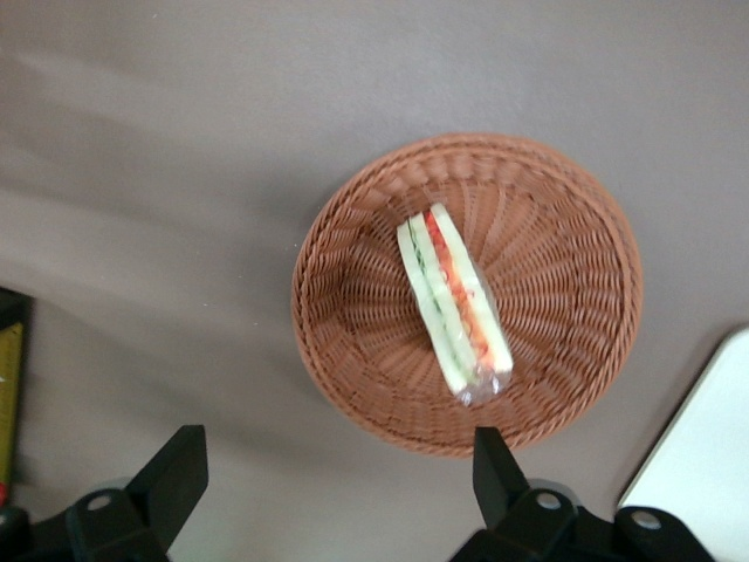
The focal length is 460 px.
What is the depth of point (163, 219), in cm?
42.7
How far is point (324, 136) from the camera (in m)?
0.40
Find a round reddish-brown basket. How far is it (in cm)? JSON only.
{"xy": [351, 353], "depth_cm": 44.2}
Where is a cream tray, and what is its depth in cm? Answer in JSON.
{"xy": [702, 470], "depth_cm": 48.5}
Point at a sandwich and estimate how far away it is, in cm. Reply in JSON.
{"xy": [454, 307], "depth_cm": 34.2}
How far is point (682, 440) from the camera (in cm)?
47.5
